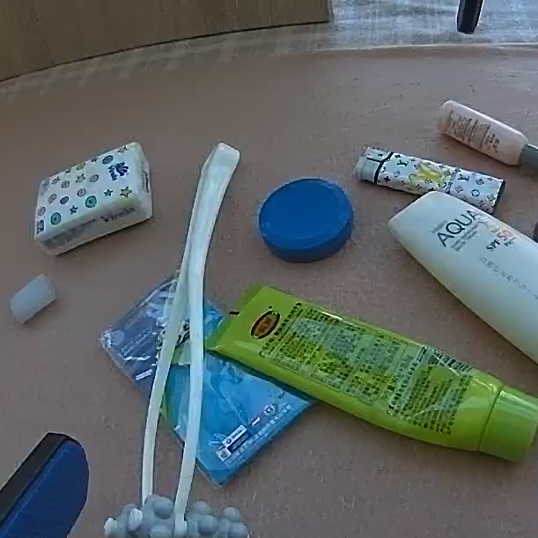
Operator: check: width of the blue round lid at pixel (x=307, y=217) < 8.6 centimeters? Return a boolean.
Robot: True
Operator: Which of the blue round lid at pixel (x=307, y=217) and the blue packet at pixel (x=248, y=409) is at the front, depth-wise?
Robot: The blue packet.
